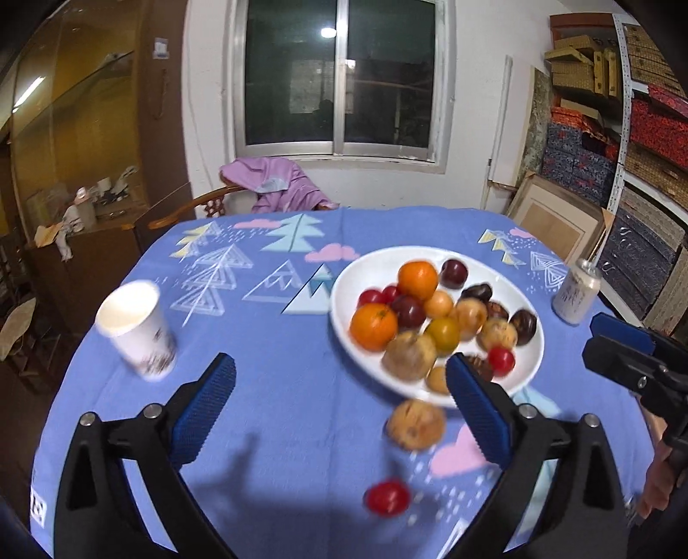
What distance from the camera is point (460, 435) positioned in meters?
0.189

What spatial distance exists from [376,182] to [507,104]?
3.027 ft

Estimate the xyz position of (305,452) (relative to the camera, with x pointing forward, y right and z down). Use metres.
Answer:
(0.181, -0.028, 0.136)

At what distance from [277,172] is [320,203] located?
27.6cm

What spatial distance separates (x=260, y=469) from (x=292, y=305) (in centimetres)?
20.0

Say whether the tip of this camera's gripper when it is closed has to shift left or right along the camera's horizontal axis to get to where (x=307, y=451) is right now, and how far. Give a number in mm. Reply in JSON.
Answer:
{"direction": "left", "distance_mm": 26}

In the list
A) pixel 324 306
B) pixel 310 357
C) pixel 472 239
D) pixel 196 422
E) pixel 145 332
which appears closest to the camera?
pixel 196 422

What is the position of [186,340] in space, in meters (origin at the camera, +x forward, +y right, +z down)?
(0.268, -0.180, 0.066)

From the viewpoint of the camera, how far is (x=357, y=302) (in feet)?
0.964

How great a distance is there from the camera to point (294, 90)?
1.113 m

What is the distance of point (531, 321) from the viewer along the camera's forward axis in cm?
24.1

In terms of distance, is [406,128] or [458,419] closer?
[458,419]

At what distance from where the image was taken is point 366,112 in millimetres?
1198

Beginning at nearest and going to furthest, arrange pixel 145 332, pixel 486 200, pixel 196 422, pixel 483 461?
pixel 196 422
pixel 483 461
pixel 145 332
pixel 486 200

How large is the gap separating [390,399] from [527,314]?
7.30 inches

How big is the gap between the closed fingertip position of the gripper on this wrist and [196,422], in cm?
7.8

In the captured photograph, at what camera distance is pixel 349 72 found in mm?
1054

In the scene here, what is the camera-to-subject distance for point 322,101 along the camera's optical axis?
1.158 m

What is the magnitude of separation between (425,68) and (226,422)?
165.1 centimetres

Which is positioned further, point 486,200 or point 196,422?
point 486,200

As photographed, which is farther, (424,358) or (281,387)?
(281,387)

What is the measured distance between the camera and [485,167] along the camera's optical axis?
1.271m

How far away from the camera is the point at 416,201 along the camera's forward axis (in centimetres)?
138.8

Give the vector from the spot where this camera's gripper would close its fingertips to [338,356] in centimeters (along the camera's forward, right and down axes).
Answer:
(13.4, -0.1, 3.9)

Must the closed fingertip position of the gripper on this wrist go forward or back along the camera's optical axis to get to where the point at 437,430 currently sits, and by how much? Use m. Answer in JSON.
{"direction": "forward", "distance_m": 0.033}

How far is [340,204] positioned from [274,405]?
1.278 m

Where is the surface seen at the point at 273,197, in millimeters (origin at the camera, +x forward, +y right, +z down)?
(1002, -266, -345)
